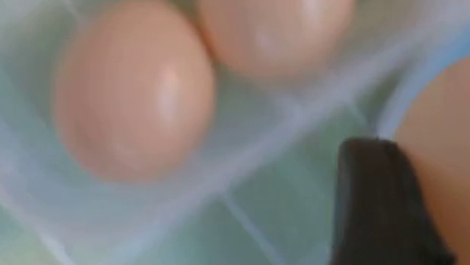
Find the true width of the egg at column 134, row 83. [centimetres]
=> 4.4cm.
